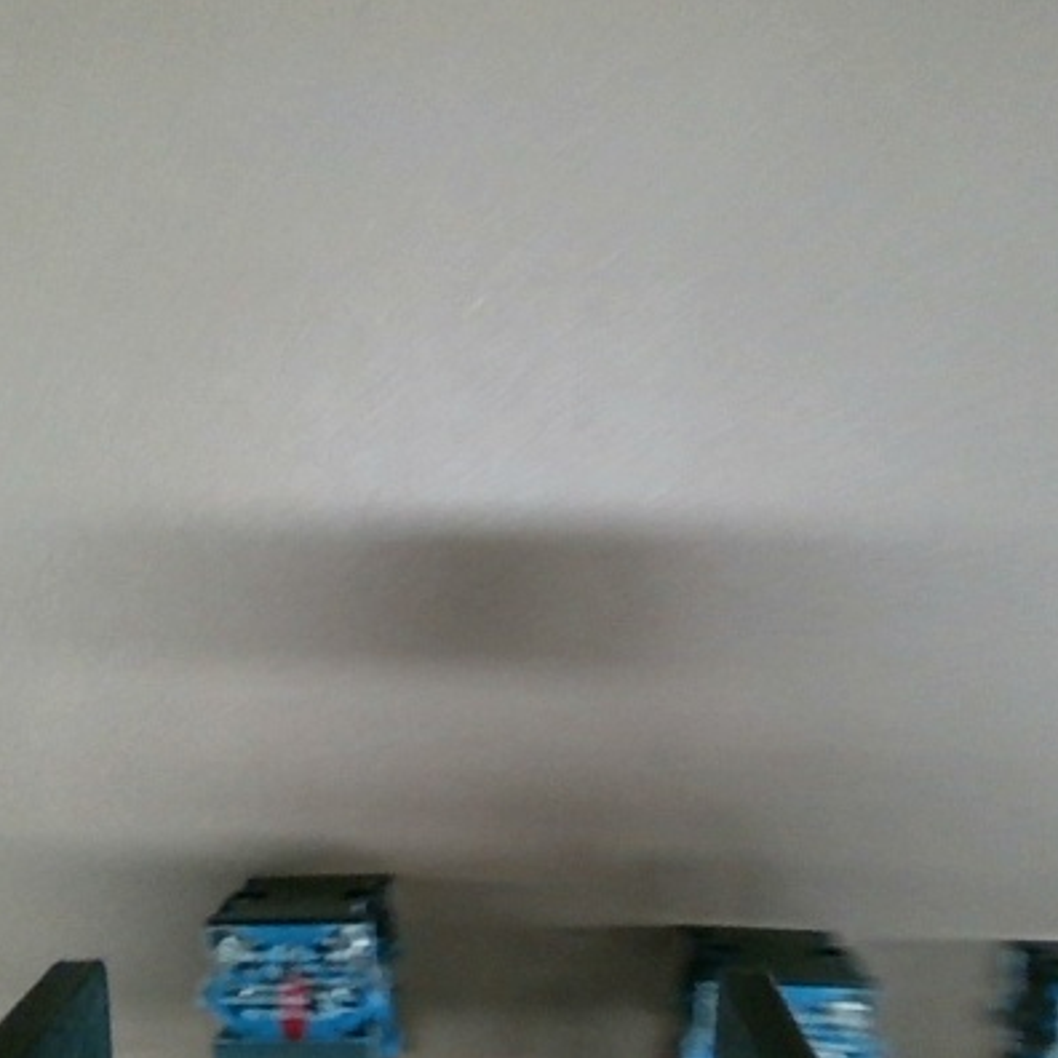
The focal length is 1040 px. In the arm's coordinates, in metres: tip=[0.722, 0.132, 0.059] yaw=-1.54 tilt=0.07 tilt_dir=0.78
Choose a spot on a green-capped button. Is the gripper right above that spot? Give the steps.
Green-capped button: at (297, 984)
Going straight down, the gripper lands at: (452, 874)
Gap right in the picture ≈ -0.028 m
Gap up in the picture ≈ -0.013 m
Picture right, in the arm's axes = (cos(yaw), sin(yaw)) = (cos(-1.54), sin(-1.54)) = (0.031, -1.000)
Picture up, in the arm's axes = (-sin(yaw), cos(yaw)) = (1.000, 0.031)
Move = gap right · picture right + gap up · picture up = -0.028 · (0.031, -1.000) + (-0.013) · (1.000, 0.031) = (-0.014, 0.028) m
New position = tip + move = (0.722, 0.132) + (-0.014, 0.028) = (0.708, 0.160) m
Length of the move = √((-0.014)² + 0.028²) = 0.031 m
Lined up (within 0.02 m)? 0.031 ≥ 0.02, so no
